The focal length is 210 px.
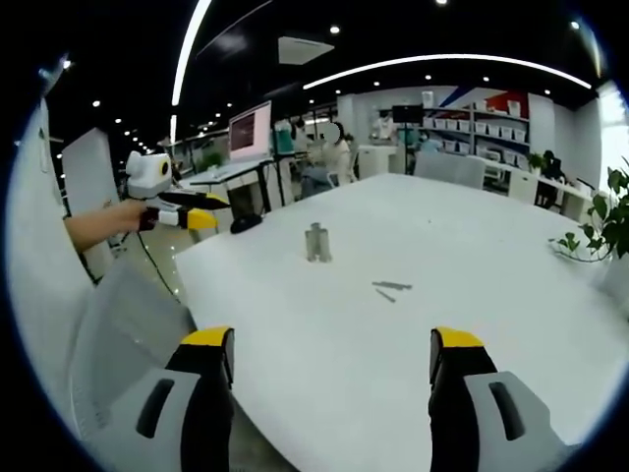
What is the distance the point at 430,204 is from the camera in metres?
0.67

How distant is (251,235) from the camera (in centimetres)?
56.6

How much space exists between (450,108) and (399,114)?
1963 millimetres

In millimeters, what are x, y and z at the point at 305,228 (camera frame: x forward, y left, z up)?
(567, 55, 28)

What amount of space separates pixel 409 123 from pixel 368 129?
207.2cm

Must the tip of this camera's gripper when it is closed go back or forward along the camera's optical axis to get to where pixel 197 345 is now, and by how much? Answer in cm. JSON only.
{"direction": "back", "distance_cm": 4.9}

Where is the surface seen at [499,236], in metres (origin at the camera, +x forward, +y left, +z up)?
(0.422, -0.477, 0.007)

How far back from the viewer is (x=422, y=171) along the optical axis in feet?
3.59

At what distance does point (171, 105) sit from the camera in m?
3.00

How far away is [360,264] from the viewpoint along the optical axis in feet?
1.31

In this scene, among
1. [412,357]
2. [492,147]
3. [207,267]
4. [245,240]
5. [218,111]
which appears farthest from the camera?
[218,111]

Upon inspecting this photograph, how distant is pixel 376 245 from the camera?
1.488 feet

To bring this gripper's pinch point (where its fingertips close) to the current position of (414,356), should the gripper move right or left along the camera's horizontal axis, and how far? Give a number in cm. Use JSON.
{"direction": "right", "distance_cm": 10.4}

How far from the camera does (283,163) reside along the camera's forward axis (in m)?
2.26

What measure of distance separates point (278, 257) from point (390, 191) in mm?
593

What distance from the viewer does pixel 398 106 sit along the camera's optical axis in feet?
10.62

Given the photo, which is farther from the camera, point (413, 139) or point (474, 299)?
point (413, 139)

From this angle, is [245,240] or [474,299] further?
[245,240]

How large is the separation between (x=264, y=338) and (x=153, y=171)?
30.1 cm

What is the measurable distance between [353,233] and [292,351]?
1.120 feet

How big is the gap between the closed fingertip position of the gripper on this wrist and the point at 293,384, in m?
0.13

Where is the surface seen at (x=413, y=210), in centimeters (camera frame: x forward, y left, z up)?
(61.9, -28.0, 8.9)

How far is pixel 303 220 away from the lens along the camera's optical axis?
620mm

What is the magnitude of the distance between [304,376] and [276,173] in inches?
86.48

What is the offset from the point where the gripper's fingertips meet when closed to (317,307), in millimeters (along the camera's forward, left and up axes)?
(181, 15, -42)

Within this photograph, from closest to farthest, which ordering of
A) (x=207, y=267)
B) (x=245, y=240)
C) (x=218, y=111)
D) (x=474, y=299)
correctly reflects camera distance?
(x=474, y=299)
(x=207, y=267)
(x=245, y=240)
(x=218, y=111)

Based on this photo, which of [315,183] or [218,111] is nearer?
[315,183]
